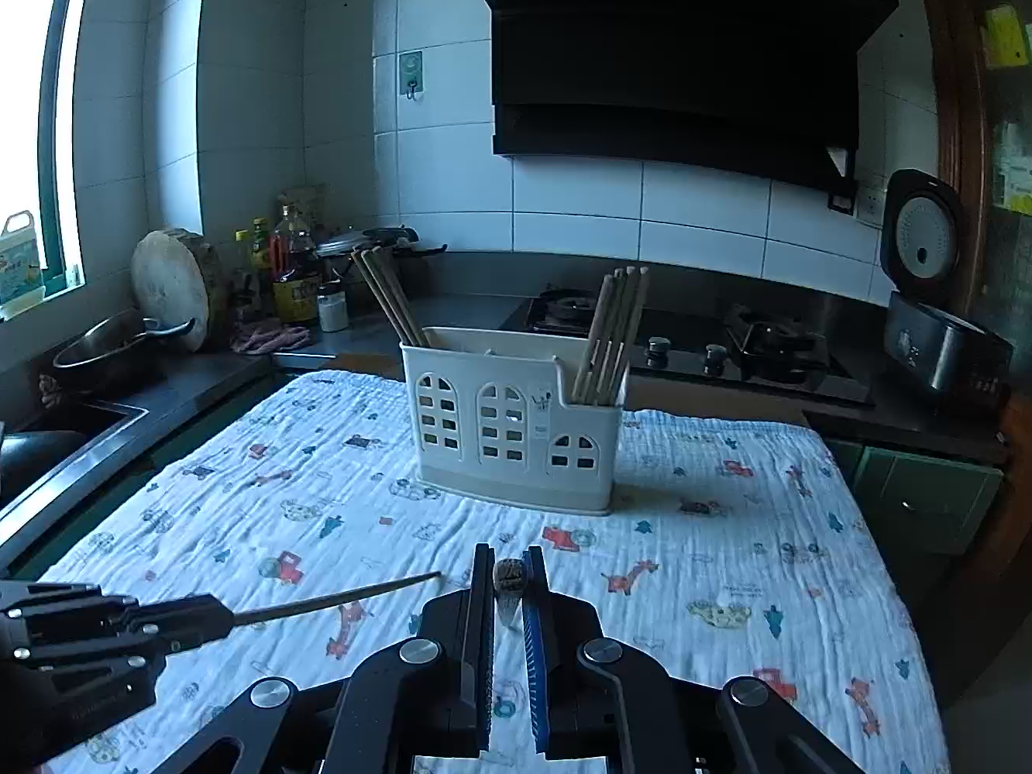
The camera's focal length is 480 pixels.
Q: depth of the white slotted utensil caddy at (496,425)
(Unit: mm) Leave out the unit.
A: 406
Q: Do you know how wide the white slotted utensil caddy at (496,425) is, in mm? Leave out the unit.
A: 185
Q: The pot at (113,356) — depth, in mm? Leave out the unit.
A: 715
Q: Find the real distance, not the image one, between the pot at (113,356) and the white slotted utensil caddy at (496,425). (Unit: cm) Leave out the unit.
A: 84.8
